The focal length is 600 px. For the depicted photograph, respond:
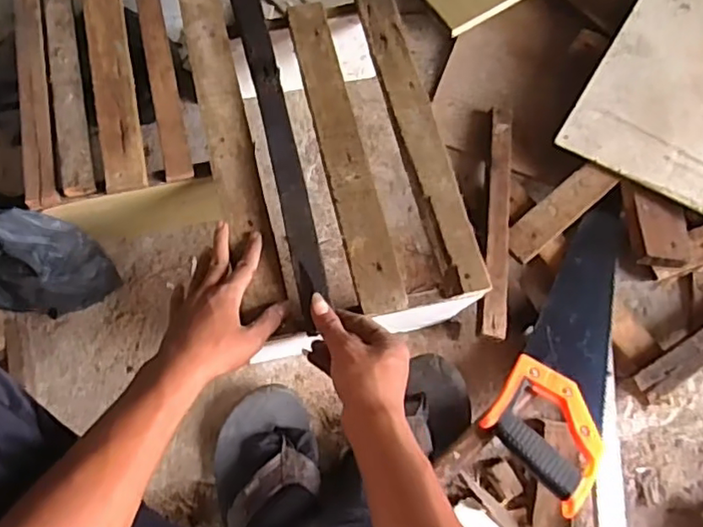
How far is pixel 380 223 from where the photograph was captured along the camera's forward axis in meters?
0.631

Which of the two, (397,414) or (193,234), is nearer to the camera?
(397,414)

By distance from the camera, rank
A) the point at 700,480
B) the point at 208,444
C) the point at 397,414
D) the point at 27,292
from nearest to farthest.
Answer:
the point at 397,414 < the point at 27,292 < the point at 208,444 < the point at 700,480

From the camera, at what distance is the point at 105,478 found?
37.6 centimetres

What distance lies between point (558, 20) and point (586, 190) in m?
0.282

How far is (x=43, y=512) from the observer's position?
0.341m

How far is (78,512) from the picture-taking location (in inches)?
13.83

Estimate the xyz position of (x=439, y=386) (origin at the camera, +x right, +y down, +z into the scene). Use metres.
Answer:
(0.096, 0.138, 0.716)

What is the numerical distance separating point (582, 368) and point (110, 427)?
54.2 cm

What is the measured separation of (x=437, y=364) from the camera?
0.722 metres

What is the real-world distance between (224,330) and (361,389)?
0.129 meters

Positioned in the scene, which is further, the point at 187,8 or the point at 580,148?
the point at 580,148

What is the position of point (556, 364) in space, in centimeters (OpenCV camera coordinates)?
(23.2, 11.4, 74.3)

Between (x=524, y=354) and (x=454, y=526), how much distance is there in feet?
1.113

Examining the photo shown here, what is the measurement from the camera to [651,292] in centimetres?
82.5

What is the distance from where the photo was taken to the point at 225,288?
0.545 m

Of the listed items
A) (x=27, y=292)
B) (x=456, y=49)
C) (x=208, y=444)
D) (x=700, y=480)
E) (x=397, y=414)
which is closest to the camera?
(x=397, y=414)

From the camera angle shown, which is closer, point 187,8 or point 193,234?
point 187,8

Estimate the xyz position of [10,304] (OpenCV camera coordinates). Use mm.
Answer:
(-396, 49, 654)

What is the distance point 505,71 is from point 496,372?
432 millimetres

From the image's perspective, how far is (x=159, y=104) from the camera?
643mm

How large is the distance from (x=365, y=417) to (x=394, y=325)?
10.95 inches

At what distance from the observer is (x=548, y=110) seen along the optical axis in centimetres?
84.5
